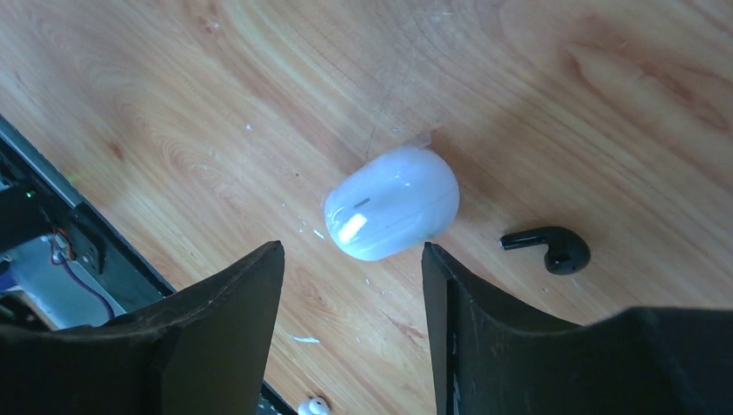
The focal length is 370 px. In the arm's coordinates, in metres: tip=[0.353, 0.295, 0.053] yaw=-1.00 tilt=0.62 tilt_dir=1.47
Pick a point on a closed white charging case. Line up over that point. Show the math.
Closed white charging case: pixel (391, 202)
Where the gripper would land: (358, 240)
Offset right in the image: about 0.014 m
Offset up in the image: about 0.020 m
Image right, in the arm's axes = (cos(yaw), sin(yaw)) = (cos(-1.00), sin(-1.00)) = (0.540, -0.841)
Image up, in the arm's axes = (-sin(yaw), cos(yaw)) = (0.841, 0.540)
Move = offset right * image right + offset up * image up = 0.014 * (0.540, -0.841) + 0.020 * (0.841, 0.540) = (0.024, -0.001) m
Target = tip + move = (0.353, 0.295) + (0.024, -0.001) = (0.377, 0.294) m
Length of the move = sqrt(0.024^2 + (-0.001)^2) = 0.024 m
Already lined up (within 0.02 m)? 0.024 >= 0.02, so no
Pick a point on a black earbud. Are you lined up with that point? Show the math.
Black earbud: pixel (553, 247)
Where the gripper would land: (358, 240)
Offset right in the image: about 0.072 m
Offset up in the image: about 0.006 m
Image right, in the arm's axes = (cos(yaw), sin(yaw)) = (cos(-1.00), sin(-1.00)) = (0.540, -0.841)
Image up, in the arm's axes = (-sin(yaw), cos(yaw)) = (0.841, 0.540)
Move = offset right * image right + offset up * image up = 0.072 * (0.540, -0.841) + 0.006 * (0.841, 0.540) = (0.044, -0.057) m
Target = tip + move = (0.353, 0.295) + (0.044, -0.057) = (0.397, 0.238) m
Length of the move = sqrt(0.044^2 + (-0.057)^2) = 0.072 m
Lined up (within 0.02 m)? 0.072 >= 0.02, so no
